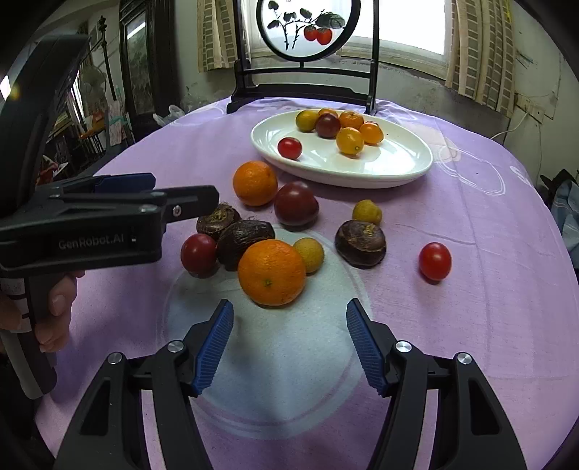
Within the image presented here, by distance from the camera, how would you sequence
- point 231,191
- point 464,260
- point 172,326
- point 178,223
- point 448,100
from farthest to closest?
point 448,100 > point 231,191 > point 178,223 > point 464,260 > point 172,326

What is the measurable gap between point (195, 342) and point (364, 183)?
7.51 inches

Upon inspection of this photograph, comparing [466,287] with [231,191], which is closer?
[466,287]

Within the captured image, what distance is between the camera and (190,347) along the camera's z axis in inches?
2.99

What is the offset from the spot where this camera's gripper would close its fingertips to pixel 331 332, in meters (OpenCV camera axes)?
(0.026, 0.020, 0.008)

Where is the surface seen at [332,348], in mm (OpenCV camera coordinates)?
(26, 65, 130)

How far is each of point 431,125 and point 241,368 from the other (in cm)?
55.3

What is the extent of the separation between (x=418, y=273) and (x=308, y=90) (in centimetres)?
48.7

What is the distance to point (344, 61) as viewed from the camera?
0.771 meters

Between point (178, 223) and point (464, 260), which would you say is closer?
point (464, 260)

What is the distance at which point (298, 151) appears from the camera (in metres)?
0.254

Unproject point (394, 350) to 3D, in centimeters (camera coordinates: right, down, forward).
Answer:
(4.0, 4.0, 7.2)

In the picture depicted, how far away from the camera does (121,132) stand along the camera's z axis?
1.213m

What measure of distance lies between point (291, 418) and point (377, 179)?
0.202 meters

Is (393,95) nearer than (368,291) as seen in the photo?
No

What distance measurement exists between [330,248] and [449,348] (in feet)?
0.415

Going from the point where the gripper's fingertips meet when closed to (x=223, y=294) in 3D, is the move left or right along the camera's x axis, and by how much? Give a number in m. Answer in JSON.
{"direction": "left", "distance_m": 0.051}

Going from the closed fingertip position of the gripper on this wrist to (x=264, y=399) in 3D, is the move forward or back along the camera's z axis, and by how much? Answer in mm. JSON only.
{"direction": "back", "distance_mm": 21}

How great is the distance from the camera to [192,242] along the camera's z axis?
16.1cm

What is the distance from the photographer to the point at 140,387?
0.058 meters

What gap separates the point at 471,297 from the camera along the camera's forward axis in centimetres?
14.0

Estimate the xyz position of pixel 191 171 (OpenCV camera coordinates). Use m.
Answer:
(-0.140, -0.106, 0.280)

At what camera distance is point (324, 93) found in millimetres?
429

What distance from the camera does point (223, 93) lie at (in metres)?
1.129

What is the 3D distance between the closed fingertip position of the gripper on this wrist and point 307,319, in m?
0.022

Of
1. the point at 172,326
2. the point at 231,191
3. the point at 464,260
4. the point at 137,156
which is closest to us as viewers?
the point at 172,326

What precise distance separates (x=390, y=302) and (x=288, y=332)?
0.076 meters
